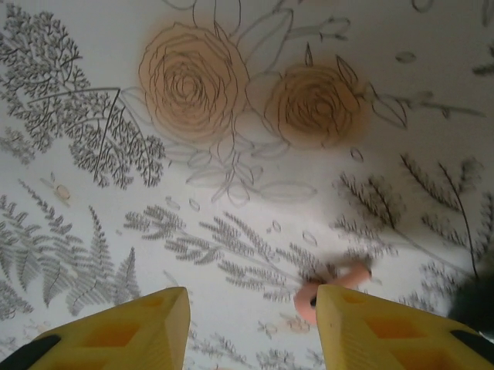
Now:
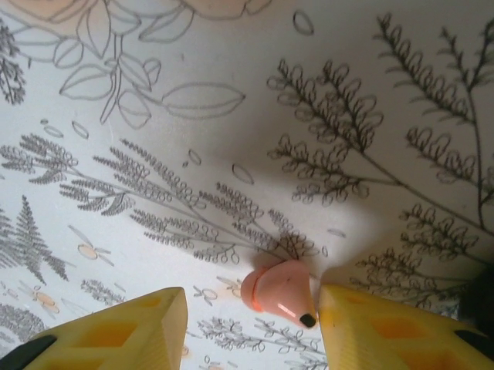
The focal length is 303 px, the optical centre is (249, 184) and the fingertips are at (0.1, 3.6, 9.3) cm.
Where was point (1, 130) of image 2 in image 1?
[133, 202]
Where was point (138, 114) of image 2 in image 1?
[240, 197]
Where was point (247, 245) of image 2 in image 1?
[306, 288]
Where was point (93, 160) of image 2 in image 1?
[199, 225]
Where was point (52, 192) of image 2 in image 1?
[157, 245]
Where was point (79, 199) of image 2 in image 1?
[178, 251]
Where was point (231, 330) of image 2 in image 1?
[284, 360]
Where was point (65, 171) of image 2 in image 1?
[174, 231]
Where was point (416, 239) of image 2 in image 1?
[432, 285]
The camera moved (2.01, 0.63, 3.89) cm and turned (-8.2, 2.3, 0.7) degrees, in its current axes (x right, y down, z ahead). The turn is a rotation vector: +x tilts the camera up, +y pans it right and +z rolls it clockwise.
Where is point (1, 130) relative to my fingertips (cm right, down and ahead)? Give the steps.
Match in image 1: (133, 202)
Lens distortion: small
Without the rotation = (133, 202) rotated by (8.2, -2.3, -0.7) degrees = (119, 160)
Parallax in x = 119 − 1 = 118 px
Pixels from centre = 119 − 249 = -130 px
Depth = (focal length × move right − pixels from centre × move ahead) ÷ parallax = (303 × 2.01 − (-130) × 3.89) ÷ 118 = (609.03 − (-505.7)) ÷ 118 = 1114.73 ÷ 118 = 9.4 cm
Right of the camera = (x − centre x) × depth ÷ focal length = (1 − 249) × 9.4 ÷ 303 = -7.7 cm
Down from the camera = (y − centre y) × depth ÷ focal length = (130 − 184) × 9.4 ÷ 303 = -1.7 cm
From the fingertips = (right, down, depth) − fingertips = (-7.7, -1.7, 9.4) − (0.1, 3.6, 9.3) = (-7.8, -5.3, 0.1) cm
Between the fingers? no
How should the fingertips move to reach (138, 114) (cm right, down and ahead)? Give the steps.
Match in image 1: (240, 197)
Lens distortion: small
Without the rotation = (240, 197) rotated by (8.2, -2.3, -0.7) degrees = (228, 154)
Parallax in x = 228 − 138 = 90 px
Pixels from centre = 228 − 249 = -21 px
Depth = (focal length × move right − pixels from centre × move ahead) ÷ parallax = (303 × 2.01 − (-21) × 3.89) ÷ 90 = (609.03 − (-81.69)) ÷ 90 = 690.72 ÷ 90 = 7.7 cm
Right of the camera = (x − centre x) × depth ÷ focal length = (138 − 249) × 7.7 ÷ 303 = -2.8 cm
Down from the camera = (y − centre y) × depth ÷ focal length = (114 − 184) × 7.7 ÷ 303 = -1.8 cm
From the fingertips = (right, down, depth) − fingertips = (-2.8, -1.8, 7.7) − (0.1, 3.6, 9.3) = (-2.9, -5.4, -1.6) cm
Between the fingers? no
